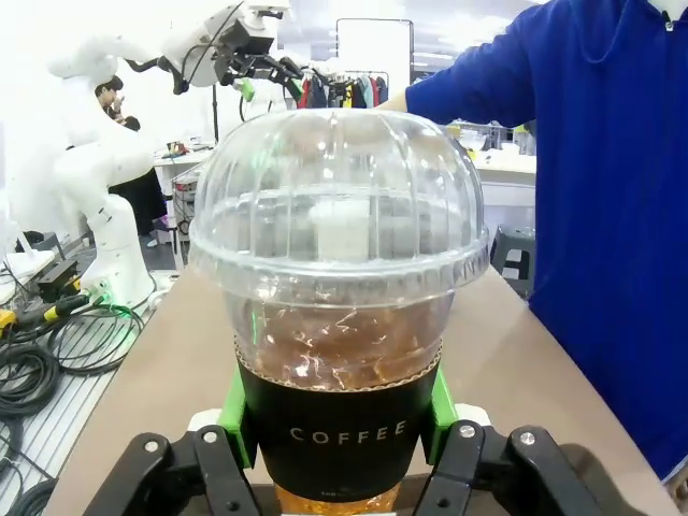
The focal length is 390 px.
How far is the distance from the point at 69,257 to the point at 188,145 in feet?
5.324

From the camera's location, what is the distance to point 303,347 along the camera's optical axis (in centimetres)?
9.5

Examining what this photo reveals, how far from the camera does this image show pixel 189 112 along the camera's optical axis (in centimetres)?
243.0

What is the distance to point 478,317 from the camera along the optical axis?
1.834ft

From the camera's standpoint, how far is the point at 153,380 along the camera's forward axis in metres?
0.421

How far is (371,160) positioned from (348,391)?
2.29 inches

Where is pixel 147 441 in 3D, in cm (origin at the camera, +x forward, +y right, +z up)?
(9.2, -5.5, -4.8)

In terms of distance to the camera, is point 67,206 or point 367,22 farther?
point 367,22

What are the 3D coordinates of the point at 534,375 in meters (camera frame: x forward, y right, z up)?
(0.431, 0.234, -0.132)

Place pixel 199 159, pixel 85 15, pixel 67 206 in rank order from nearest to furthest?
1. pixel 85 15
2. pixel 199 159
3. pixel 67 206

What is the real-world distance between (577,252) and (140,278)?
0.883 meters

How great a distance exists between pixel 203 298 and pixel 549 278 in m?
0.540

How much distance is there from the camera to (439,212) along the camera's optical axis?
0.303ft

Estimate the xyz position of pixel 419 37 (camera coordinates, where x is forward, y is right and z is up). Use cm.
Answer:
(448.7, 99.0, 307.8)

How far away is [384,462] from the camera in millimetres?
113

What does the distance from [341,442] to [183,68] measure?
69.0 centimetres

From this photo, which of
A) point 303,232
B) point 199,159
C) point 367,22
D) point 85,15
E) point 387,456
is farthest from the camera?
point 367,22

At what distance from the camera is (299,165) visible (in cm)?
9.1

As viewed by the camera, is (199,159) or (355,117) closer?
(355,117)

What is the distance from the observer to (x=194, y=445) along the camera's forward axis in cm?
9.5

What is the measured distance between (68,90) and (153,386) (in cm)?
78.8

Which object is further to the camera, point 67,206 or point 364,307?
point 67,206

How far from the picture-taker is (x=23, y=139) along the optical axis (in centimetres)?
221.7
